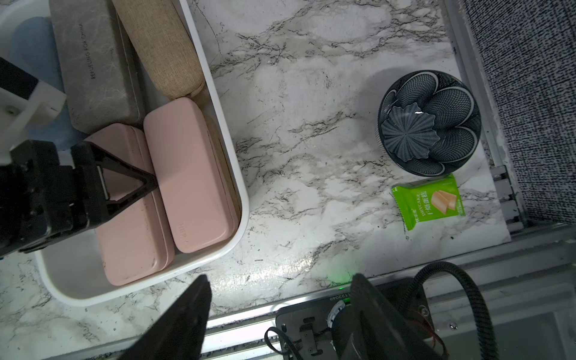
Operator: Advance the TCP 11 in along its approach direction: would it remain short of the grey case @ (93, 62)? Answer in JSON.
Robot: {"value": false}
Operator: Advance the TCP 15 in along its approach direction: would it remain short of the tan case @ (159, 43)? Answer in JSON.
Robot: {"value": false}
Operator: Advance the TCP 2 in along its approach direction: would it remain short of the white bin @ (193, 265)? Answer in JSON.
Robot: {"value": true}
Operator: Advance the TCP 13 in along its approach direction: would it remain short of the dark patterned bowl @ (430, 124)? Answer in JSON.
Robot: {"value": false}
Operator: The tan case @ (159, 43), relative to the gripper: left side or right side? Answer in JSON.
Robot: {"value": "left"}
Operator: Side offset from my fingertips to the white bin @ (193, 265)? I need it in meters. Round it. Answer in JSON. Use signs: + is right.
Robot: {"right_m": -0.10}
